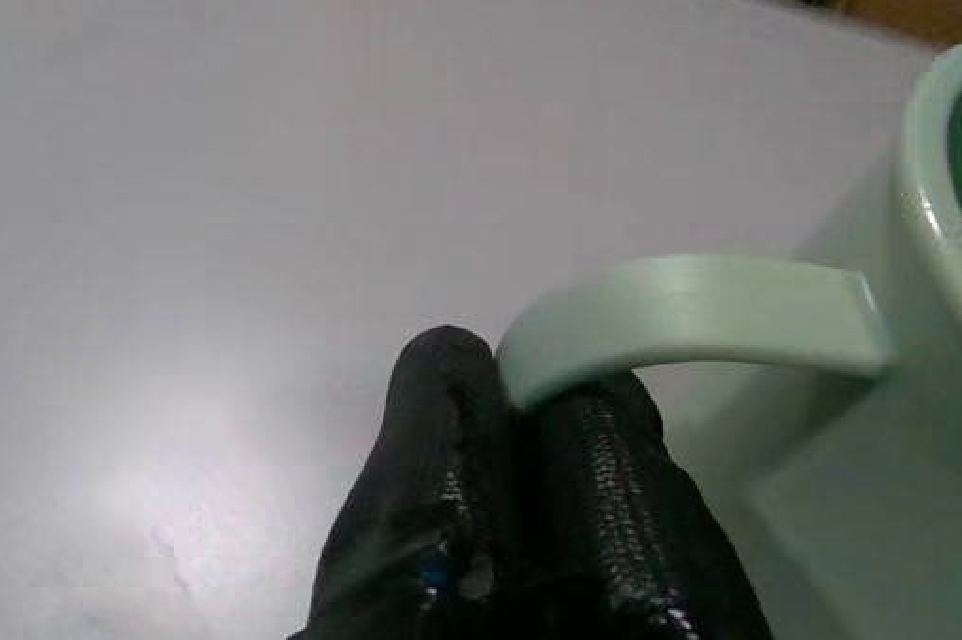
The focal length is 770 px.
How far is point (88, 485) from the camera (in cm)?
14.5
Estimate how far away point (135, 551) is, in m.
0.137
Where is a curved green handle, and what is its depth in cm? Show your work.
Pixel: (694, 326)
Edges: (501, 341), (876, 306)
Size in pixels = sqrt((876 - 501)^2 + (341 - 306)^2) = 377 px
Actual size ≈ 3.8 cm
Distance from the camera = focal length * actual size / size in pixels = 770 * 3.8 / 377 = 7.8 cm
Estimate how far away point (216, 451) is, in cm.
15.5
